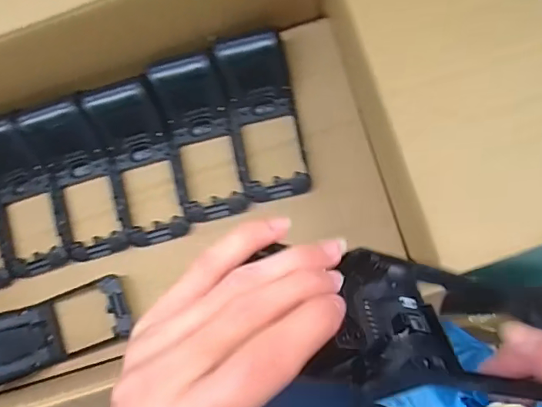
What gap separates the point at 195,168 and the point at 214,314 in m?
0.366

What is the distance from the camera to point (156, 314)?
0.207 m

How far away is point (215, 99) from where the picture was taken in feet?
1.747

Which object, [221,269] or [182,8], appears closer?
[221,269]

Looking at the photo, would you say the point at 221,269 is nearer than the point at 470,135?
Yes

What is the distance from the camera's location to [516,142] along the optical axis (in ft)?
1.244

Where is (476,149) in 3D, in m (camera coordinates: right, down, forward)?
(0.177, -0.047, 0.398)

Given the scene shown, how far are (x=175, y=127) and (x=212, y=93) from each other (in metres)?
0.061

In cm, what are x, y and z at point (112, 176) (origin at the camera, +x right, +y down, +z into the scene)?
(-18.1, -3.1, 55.9)

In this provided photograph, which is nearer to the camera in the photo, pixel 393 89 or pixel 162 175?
pixel 393 89

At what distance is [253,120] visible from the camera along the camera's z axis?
0.542 meters

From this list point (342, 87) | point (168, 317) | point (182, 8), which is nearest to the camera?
point (168, 317)

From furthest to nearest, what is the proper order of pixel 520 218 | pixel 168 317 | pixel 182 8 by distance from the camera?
pixel 182 8
pixel 520 218
pixel 168 317

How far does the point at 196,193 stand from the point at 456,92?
294mm

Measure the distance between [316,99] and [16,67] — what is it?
30.9 centimetres

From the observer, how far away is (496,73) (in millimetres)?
378

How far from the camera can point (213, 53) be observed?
505 millimetres

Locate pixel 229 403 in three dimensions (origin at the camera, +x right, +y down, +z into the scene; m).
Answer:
(-0.014, 0.067, 0.161)

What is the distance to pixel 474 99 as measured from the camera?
38.9 centimetres

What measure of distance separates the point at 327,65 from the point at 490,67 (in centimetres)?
18.8

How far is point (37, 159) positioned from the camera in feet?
1.844

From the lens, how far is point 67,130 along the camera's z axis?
0.544 metres

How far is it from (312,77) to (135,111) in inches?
7.83
